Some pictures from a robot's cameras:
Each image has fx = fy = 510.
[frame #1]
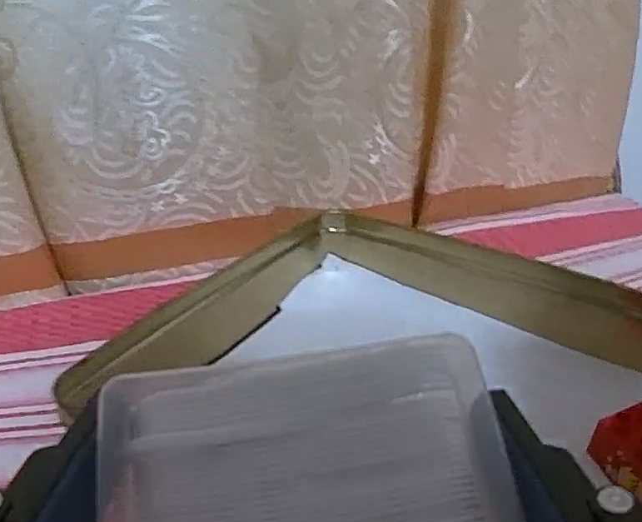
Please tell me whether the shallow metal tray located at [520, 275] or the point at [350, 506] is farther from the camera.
The shallow metal tray located at [520, 275].

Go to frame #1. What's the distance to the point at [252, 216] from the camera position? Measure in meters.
Roughly 0.344m.

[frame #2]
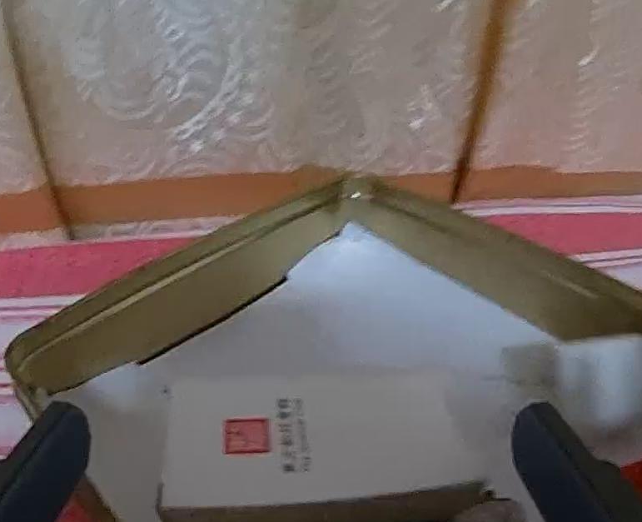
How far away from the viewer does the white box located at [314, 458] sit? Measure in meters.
Roughly 0.115m.

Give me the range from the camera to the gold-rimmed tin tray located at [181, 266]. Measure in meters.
Roughly 0.204m.

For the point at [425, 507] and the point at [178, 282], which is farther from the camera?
The point at [178, 282].

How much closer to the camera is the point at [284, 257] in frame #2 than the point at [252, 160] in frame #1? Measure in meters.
0.068m.

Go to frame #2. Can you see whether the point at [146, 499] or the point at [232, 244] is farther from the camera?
The point at [232, 244].

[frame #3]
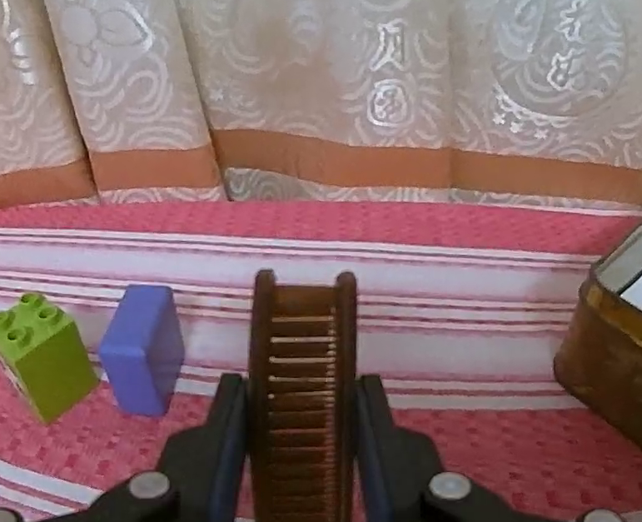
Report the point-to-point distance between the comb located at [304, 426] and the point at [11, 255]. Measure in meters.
Roughly 0.265m.

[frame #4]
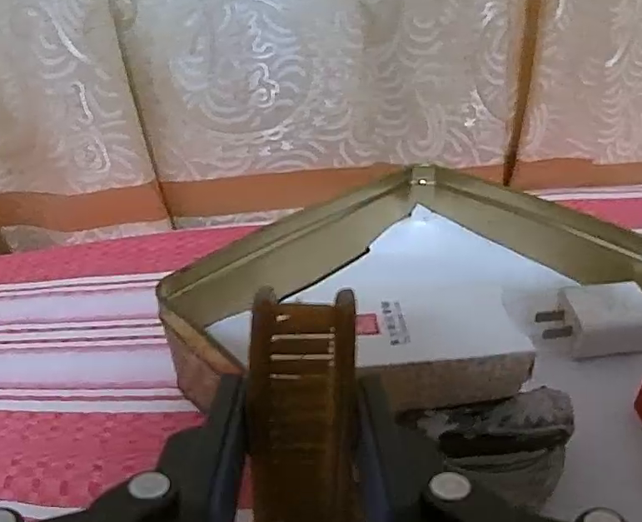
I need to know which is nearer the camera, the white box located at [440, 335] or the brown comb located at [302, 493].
The brown comb.

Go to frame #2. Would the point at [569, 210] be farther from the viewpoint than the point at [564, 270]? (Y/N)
Y.

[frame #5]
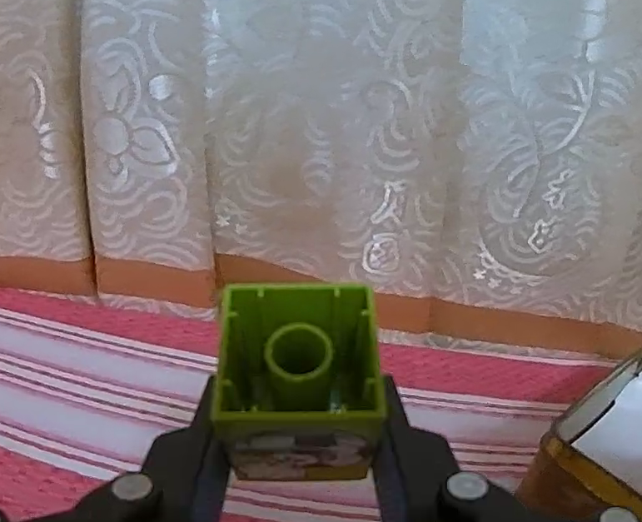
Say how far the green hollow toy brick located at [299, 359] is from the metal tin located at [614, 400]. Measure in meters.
Roughly 0.311m.

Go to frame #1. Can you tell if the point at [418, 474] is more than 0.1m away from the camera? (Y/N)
N.

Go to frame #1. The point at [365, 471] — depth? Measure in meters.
Roughly 0.087m.

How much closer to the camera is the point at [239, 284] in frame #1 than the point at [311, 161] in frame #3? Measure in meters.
0.075m.

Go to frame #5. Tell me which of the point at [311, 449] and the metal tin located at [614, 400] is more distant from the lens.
The metal tin located at [614, 400].

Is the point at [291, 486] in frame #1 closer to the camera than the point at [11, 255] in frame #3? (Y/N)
Y.

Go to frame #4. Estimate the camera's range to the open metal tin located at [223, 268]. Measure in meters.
Roughly 0.235m.

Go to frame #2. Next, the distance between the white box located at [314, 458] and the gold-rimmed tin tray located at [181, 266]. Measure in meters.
Roughly 0.115m.

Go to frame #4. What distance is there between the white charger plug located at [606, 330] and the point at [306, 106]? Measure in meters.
Roughly 0.233m.

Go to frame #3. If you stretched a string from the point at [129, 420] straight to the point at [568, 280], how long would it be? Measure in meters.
Roughly 0.240m.

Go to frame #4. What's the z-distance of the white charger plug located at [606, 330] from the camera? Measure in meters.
Roughly 0.215m.

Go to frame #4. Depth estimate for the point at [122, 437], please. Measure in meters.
Roughly 0.202m.

